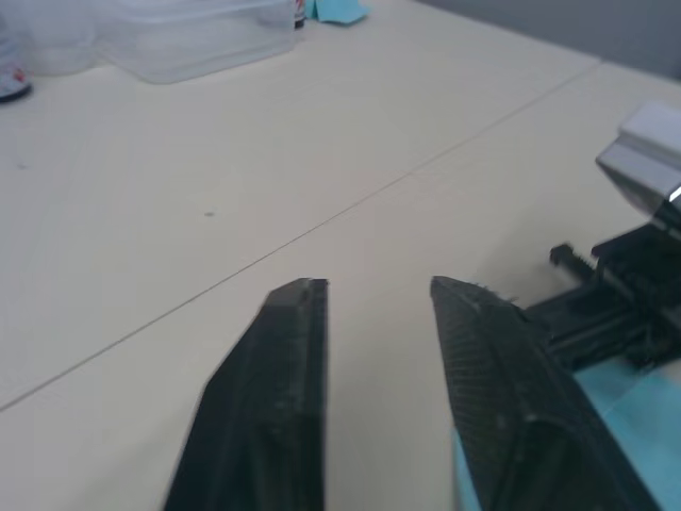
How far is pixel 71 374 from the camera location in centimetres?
18.7

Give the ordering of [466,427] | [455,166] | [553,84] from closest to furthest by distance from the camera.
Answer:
[466,427]
[455,166]
[553,84]

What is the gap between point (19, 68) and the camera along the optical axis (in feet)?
1.24

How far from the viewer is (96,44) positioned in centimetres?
43.0

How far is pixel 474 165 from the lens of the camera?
1.149 feet

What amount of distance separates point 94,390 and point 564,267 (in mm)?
245

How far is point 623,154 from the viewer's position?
14.8 cm

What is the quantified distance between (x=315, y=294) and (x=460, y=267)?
0.20 metres

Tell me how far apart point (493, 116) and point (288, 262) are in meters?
0.28

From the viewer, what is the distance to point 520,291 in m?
0.25

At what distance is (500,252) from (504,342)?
0.732 feet

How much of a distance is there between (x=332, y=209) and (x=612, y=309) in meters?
0.18

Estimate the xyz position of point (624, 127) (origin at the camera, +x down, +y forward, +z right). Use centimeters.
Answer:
(-4.5, 14.5, 9.9)

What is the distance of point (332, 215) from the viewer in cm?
29.0

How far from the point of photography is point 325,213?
29.1 centimetres

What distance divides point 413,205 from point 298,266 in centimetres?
10.3

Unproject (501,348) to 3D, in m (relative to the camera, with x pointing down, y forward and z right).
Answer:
(0.014, 0.064, 0.025)

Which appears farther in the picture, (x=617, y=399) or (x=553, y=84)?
(x=553, y=84)

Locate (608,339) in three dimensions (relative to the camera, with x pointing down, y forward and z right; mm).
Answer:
(37, 180, 116)

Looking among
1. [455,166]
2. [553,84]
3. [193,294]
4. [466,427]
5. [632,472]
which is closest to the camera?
[632,472]

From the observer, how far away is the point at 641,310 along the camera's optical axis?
0.584ft
